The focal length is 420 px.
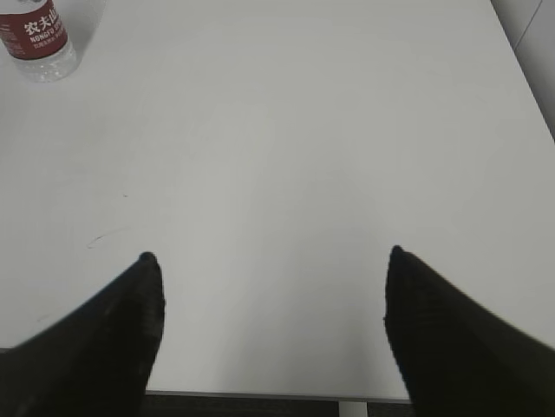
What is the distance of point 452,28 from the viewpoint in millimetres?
551

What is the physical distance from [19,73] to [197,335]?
1.239 ft

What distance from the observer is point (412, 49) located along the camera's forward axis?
525 mm

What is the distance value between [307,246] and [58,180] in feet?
0.80

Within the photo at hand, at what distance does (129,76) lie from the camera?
490mm

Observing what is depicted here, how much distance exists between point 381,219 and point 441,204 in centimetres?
6.0

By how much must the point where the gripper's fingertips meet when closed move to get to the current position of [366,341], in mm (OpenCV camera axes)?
(67, 87, 202)

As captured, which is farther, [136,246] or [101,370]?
[136,246]

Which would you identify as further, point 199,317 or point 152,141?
point 152,141

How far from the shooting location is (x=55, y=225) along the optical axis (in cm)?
37.7

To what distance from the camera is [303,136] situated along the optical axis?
1.447ft

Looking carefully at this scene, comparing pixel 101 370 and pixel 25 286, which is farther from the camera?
pixel 25 286

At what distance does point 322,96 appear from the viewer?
0.48m

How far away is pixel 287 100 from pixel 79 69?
0.24 m

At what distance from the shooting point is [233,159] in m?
0.42

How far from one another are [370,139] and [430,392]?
36.5 cm

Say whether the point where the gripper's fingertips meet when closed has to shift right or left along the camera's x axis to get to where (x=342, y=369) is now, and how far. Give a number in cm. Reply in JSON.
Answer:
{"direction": "right", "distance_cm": 4.8}

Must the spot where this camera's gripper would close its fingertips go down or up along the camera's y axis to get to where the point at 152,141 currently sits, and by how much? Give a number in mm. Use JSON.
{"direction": "up", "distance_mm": 78}

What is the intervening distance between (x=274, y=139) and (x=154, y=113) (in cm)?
13.3

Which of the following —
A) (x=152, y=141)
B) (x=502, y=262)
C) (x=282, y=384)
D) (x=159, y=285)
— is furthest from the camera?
(x=152, y=141)

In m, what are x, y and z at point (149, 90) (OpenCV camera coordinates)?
(-0.145, -0.114, 0.477)

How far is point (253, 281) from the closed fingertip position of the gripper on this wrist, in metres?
0.23

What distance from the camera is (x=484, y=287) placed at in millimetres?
350

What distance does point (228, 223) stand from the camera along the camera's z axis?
38.0cm

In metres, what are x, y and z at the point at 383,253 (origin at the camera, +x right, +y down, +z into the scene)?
(0.090, 0.052, 0.365)

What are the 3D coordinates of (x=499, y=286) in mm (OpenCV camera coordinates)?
(179, 76, 350)

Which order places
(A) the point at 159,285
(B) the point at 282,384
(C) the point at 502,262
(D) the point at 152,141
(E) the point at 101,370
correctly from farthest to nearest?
(D) the point at 152,141
(C) the point at 502,262
(B) the point at 282,384
(A) the point at 159,285
(E) the point at 101,370
